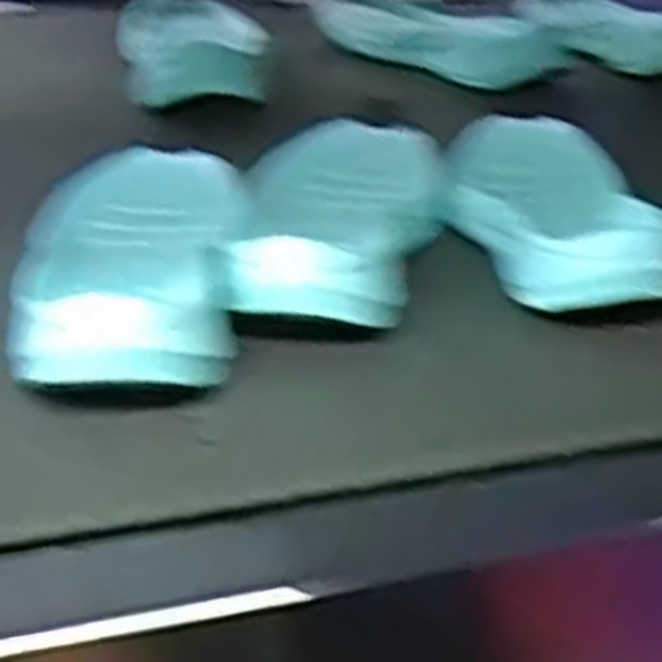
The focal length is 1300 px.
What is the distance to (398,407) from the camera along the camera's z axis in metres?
0.46

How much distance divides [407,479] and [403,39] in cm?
54.4

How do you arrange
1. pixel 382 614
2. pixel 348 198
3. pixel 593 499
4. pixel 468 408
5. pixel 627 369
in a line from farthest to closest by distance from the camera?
pixel 382 614
pixel 348 198
pixel 627 369
pixel 468 408
pixel 593 499

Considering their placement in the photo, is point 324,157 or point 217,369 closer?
point 217,369

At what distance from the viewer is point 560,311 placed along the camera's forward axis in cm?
53.3

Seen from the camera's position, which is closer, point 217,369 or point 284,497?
point 284,497

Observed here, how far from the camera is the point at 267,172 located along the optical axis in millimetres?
618

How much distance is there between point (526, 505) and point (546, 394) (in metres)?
0.09

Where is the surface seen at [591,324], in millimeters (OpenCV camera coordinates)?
(109, -3, 541)

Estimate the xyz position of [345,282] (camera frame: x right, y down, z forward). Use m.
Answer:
(0.006, -0.019, 0.507)

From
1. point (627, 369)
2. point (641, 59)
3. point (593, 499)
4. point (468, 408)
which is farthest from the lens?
point (641, 59)

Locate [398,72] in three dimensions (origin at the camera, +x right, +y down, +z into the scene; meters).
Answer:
(0.046, -0.173, 0.890)

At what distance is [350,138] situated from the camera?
25.62 inches

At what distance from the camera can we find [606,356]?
0.52 metres

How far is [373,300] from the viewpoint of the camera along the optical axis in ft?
1.69

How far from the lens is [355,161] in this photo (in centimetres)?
63.5

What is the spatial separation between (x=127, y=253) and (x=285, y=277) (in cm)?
8.2

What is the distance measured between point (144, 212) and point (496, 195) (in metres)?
0.17

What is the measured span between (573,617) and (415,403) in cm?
35.0

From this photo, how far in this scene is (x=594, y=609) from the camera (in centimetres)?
76.0

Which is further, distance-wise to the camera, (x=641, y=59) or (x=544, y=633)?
(x=641, y=59)

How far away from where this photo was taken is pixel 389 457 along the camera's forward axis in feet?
1.42

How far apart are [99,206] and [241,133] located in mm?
288
